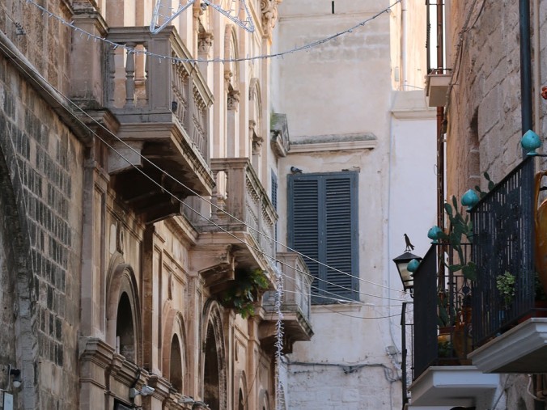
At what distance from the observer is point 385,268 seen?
97.4 feet

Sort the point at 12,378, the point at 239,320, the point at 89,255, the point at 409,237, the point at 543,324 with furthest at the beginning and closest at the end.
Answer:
the point at 409,237 > the point at 239,320 > the point at 89,255 > the point at 12,378 > the point at 543,324

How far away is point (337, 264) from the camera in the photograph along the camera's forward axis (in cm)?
2996

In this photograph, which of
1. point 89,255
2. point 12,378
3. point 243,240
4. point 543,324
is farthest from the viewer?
point 243,240

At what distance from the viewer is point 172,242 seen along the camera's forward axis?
18794 millimetres

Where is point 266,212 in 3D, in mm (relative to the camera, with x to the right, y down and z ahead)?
(-109, 115, 22924)

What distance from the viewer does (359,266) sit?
29.8 m

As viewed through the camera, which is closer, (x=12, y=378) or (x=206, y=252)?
(x=12, y=378)

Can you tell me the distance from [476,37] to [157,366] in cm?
590

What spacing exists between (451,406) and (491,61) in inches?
135

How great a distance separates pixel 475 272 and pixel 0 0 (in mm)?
4566

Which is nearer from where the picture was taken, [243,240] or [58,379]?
[58,379]

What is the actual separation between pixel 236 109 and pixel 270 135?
4.30 meters

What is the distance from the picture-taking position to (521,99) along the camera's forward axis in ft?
35.6

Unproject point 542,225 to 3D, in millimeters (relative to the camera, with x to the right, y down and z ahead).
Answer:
(1536, 115, 8260)

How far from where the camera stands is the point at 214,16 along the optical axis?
73.0ft

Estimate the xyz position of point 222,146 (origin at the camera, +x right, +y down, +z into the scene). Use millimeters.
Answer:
(-785, -904, 22492)

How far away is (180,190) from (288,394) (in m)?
13.6

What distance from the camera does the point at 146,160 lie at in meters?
15.0

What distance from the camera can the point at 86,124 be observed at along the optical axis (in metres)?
14.0

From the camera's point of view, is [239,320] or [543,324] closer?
[543,324]

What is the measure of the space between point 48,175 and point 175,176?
3.27m

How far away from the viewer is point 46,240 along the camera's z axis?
41.8 feet
